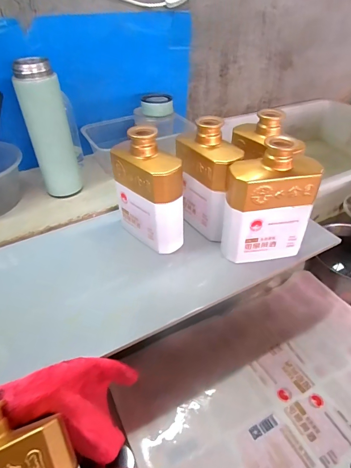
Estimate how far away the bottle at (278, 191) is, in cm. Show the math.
Edges: (271, 136), (271, 260)
Real span ≈ 15.9 cm
Apparent span = 260 - 136 = 124 px
Focal length ≈ 310 px
Depth = focal length × real span / apparent span = 310 × 15.9 / 124 = 39.8 cm
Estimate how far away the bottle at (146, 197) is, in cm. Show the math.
Edges: (140, 125), (160, 254)
Real span ≈ 18.1 cm
Apparent span = √((160 - 140)² + (254 - 125)²) = 131 px
Depth = focal length × real span / apparent span = 310 × 18.1 / 131 = 42.8 cm
